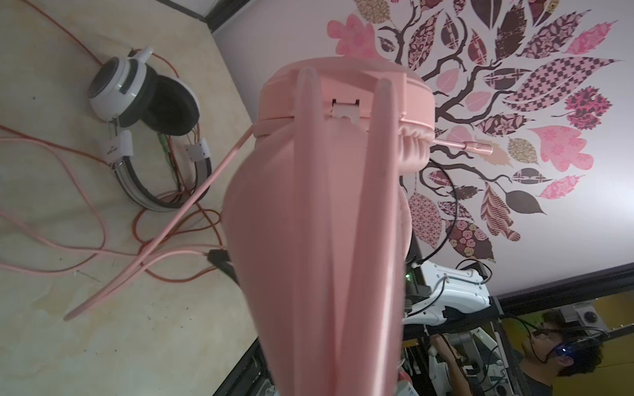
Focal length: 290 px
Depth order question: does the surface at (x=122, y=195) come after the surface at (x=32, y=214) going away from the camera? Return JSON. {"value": true}
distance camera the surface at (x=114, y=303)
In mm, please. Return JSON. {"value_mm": 375}
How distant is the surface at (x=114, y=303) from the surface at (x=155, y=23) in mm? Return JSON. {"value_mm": 546}
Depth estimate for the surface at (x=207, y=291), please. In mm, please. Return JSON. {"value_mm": 499}
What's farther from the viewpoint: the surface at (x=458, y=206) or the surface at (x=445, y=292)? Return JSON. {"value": "surface at (x=458, y=206)"}
